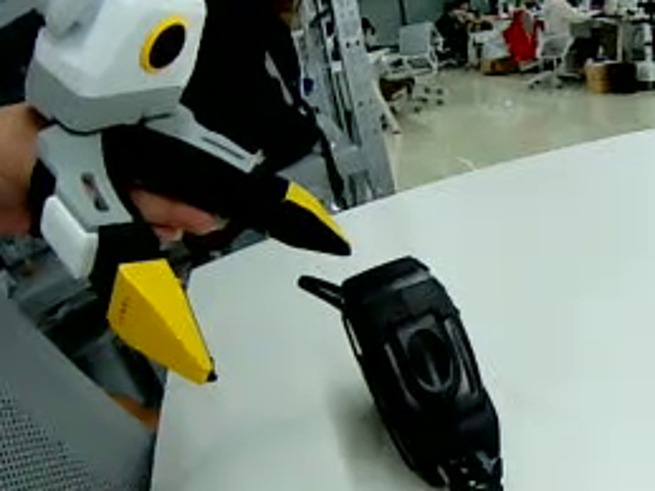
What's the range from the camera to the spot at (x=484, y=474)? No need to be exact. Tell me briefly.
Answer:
Maybe 20 cm.
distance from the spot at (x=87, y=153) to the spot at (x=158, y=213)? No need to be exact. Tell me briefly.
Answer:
~7 cm
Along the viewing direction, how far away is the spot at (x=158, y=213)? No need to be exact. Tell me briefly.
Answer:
Around 28 cm.
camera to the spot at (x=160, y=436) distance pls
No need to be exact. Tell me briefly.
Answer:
Maybe 32 cm.
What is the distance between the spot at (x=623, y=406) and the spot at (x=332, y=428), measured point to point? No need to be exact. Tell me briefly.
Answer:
~15 cm
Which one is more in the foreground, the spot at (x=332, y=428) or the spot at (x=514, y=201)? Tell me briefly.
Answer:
Looks like the spot at (x=332, y=428).
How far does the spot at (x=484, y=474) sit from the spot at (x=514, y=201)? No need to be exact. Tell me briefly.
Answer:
It's about 34 cm.
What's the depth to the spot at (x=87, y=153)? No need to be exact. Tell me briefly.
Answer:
22 cm.
